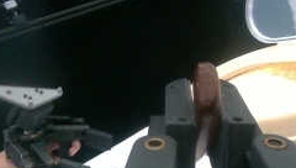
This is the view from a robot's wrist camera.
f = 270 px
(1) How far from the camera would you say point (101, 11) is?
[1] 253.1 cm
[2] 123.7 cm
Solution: 2
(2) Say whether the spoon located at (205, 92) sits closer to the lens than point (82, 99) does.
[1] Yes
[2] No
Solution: 1
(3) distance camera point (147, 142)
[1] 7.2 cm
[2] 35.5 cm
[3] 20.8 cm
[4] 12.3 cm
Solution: 1
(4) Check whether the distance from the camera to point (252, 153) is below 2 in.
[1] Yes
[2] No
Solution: 2
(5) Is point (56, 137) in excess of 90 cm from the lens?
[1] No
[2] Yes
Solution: 1
